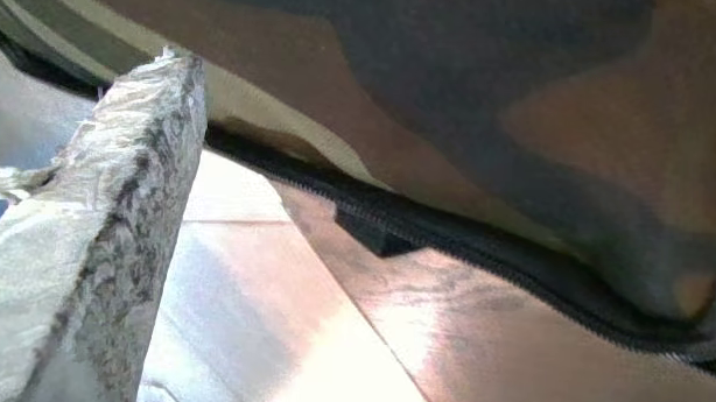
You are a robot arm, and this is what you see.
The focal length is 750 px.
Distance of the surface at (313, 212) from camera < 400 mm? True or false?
False.
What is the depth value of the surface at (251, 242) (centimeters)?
Roughly 76.4 cm.
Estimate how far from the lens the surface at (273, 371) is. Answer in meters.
Roughly 1.016 m.
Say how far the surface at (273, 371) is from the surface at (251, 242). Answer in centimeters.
Roughly 30.8 cm.
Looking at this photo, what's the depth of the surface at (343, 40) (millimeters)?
Roughly 192 mm.
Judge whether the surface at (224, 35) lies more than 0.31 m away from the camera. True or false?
False.
